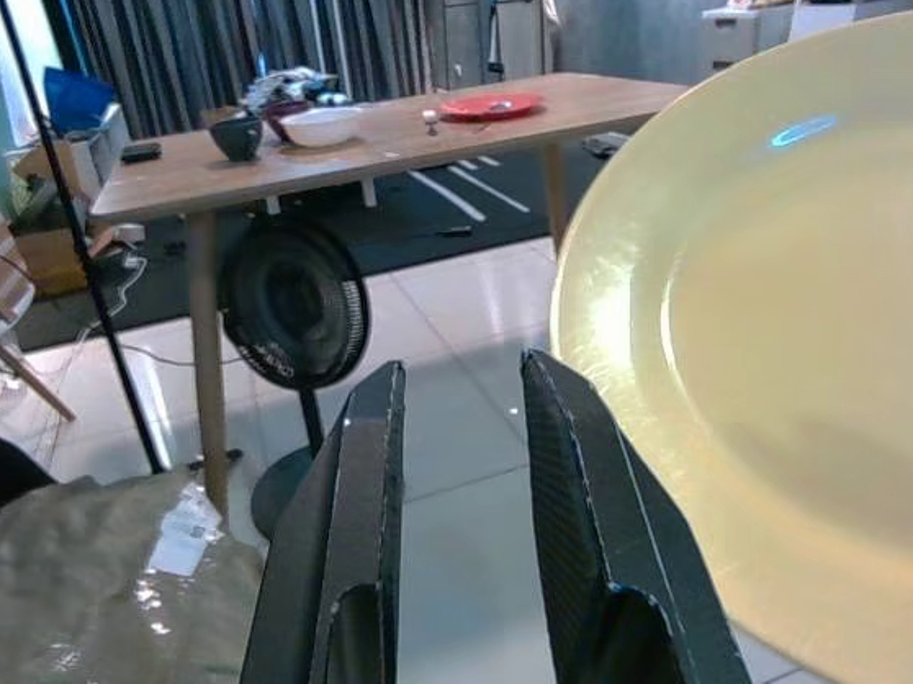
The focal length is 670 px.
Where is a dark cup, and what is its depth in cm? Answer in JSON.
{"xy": [238, 136], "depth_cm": 108.0}
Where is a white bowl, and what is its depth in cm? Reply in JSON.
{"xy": [318, 126], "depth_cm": 108.8}
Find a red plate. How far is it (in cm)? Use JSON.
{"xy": [503, 103], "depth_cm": 120.0}
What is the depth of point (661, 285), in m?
0.222
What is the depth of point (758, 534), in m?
0.146
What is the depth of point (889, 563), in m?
0.140
